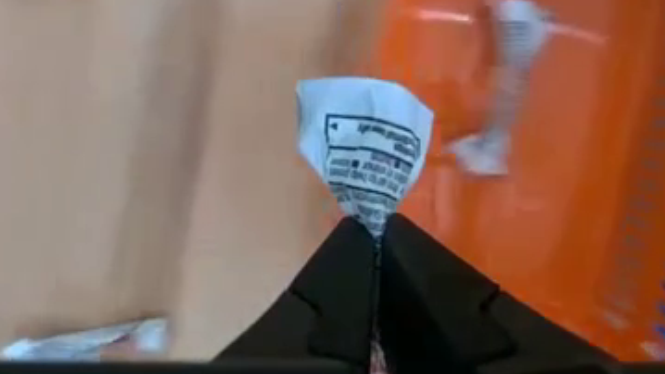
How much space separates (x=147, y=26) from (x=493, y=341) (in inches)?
6.86

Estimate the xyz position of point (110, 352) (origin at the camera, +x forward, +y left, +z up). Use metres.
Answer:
(0.227, 0.083, -0.062)

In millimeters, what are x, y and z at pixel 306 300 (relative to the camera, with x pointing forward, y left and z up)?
(72, 3, -13)

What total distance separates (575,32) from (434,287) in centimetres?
15.9

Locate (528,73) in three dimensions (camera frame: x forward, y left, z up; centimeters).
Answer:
(20.6, -6.7, 3.9)

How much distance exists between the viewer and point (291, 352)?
60 mm

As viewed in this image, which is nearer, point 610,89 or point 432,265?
point 432,265

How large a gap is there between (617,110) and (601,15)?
33 millimetres

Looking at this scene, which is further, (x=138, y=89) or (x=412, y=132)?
(x=138, y=89)

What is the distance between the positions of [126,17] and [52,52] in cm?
2.9

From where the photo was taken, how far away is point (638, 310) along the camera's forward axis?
204 millimetres

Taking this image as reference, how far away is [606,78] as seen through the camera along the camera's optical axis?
20.7 cm

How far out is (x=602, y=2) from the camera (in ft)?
0.661

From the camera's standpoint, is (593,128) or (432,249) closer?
(432,249)

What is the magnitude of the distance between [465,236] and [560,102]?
2.25 inches

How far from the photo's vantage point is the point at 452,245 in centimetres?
22.1

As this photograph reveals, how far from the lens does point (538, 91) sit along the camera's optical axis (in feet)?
0.683

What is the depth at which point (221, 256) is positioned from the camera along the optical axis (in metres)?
0.220

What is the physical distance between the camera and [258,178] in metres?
0.214

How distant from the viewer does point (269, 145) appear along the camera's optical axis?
0.211 metres

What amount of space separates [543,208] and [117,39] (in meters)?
0.161
